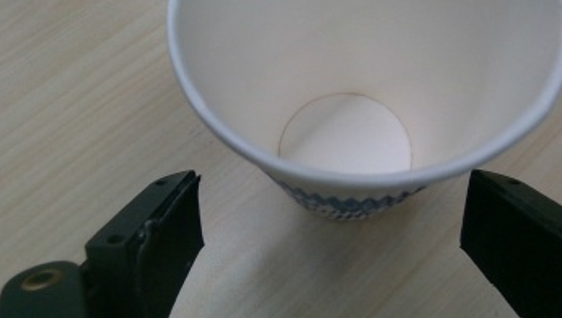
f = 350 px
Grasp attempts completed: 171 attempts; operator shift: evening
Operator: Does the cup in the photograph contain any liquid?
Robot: No, it does not.
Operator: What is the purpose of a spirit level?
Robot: A spirit level is used to check whether a surface is exactly horizontal or vertical.
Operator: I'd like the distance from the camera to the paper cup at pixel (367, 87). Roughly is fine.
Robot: It's about 16 cm away.
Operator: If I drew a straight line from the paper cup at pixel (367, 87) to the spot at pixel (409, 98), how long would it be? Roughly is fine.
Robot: The distance is about 2 cm.
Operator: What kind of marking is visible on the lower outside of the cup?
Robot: A wavy blue pattern
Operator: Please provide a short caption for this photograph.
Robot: A white cup stands on a pale wooden surface between two dark gripper jaws.
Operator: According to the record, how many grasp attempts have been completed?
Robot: 171 attempts
